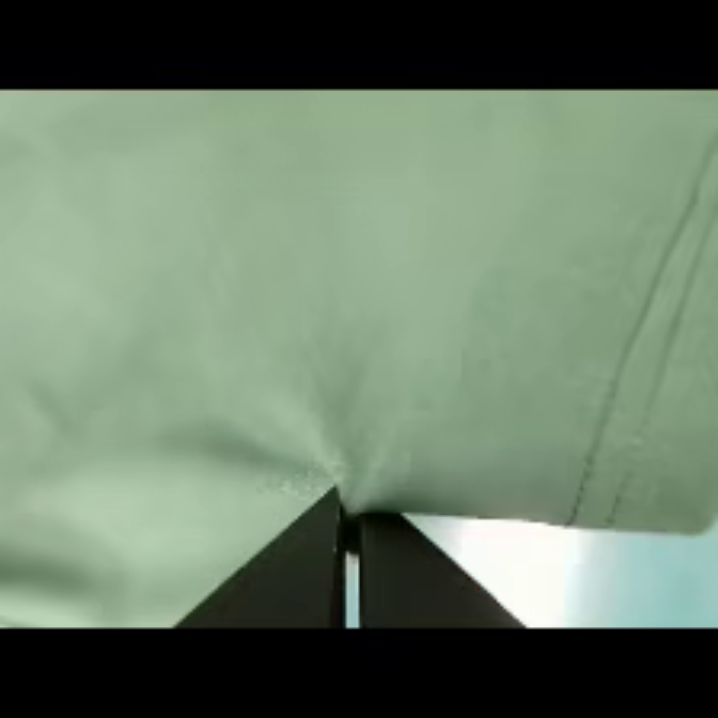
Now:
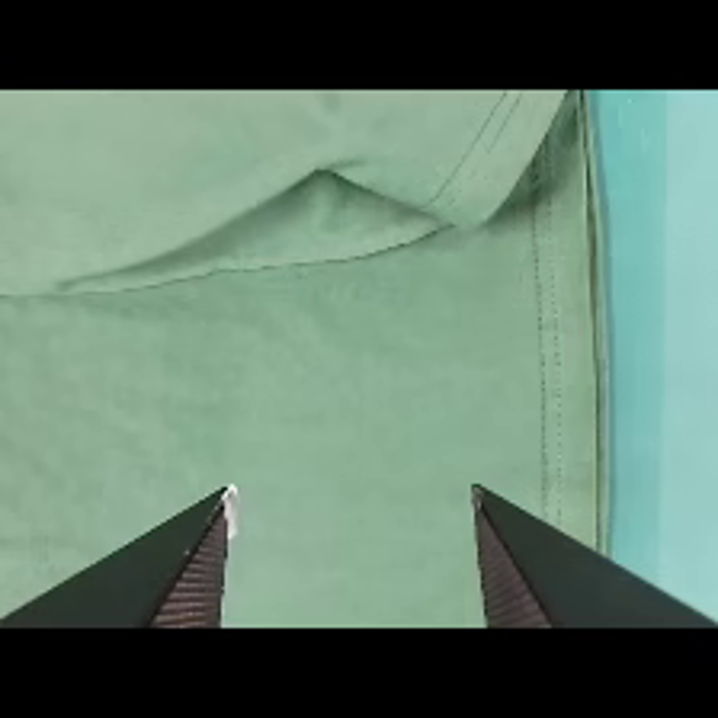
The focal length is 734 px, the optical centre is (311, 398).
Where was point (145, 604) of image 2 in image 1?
on the gripper
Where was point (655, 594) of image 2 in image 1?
on the gripper
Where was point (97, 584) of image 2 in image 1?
on the gripper
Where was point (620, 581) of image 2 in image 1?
on the gripper
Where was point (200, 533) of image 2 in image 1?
on the gripper
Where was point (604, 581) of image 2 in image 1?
on the gripper
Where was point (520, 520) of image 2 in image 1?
on the gripper
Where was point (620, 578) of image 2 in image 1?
on the gripper
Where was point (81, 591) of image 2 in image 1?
on the gripper
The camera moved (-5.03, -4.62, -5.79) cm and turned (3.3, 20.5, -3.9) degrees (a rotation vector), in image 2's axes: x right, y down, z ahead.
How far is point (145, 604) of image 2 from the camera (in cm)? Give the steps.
Match in image 1: it moves with the camera, so can't triangulate
Depth ≈ 11.4 cm
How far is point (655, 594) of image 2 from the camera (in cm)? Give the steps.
Match in image 1: it moves with the camera, so can't triangulate
Depth ≈ 11.8 cm
